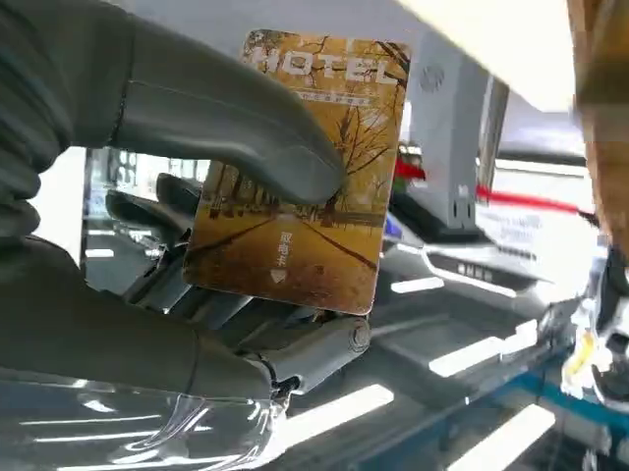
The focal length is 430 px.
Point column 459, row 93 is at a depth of 1.34 metres.
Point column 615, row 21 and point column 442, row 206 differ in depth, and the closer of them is point column 615, row 21.
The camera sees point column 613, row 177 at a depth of 0.16 metres.
